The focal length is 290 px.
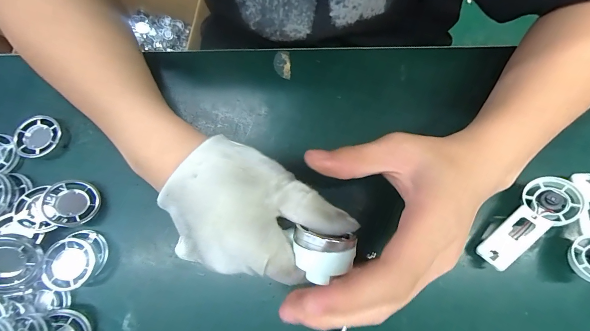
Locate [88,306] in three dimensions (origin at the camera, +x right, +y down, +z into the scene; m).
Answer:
(-0.166, 0.113, 0.232)

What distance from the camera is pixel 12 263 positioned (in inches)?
8.39

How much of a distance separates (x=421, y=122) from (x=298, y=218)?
0.539 feet

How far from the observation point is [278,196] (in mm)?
177

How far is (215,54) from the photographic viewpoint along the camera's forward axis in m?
0.294

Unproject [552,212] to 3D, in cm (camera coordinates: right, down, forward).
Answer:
(21.3, 3.9, 23.9)

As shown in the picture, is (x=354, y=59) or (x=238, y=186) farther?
(x=354, y=59)

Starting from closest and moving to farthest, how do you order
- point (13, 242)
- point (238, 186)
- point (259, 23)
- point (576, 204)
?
1. point (238, 186)
2. point (13, 242)
3. point (576, 204)
4. point (259, 23)

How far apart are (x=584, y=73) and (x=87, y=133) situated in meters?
0.418

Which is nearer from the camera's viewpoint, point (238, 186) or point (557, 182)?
point (238, 186)

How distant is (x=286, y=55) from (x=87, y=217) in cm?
22.9

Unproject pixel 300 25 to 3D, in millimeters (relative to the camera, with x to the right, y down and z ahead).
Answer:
(7, -161, 330)

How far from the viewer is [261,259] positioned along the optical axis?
16.7cm

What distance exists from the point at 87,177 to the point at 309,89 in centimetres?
21.6

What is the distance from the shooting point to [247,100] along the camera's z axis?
11.07 inches

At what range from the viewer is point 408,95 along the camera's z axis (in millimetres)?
283

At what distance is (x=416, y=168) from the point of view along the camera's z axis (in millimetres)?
165

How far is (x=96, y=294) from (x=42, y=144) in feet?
0.457

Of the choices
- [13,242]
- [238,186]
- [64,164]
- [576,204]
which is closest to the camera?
[238,186]

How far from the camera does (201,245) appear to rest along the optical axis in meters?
0.178

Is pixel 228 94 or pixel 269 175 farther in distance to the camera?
pixel 228 94

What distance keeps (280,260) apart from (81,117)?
0.243 metres

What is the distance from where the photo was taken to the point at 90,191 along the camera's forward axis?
0.243m
